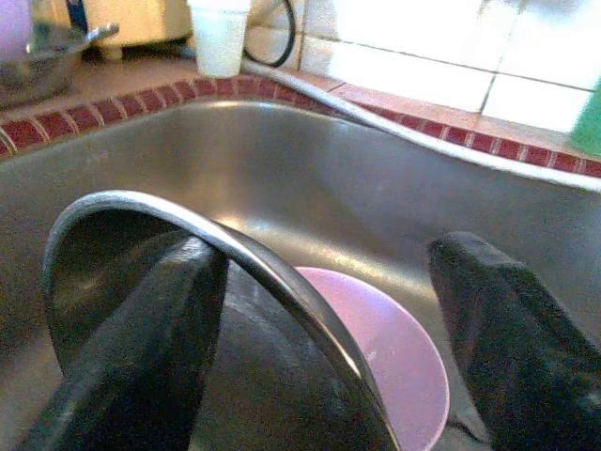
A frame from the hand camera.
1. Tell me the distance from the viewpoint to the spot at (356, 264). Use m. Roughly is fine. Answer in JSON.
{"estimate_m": 0.37}
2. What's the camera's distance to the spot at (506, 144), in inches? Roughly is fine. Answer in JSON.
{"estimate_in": 12}
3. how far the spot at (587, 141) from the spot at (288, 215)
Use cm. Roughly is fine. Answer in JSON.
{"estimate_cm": 26}
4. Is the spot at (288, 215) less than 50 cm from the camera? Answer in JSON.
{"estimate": true}
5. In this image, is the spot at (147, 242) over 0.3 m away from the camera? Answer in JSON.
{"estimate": false}
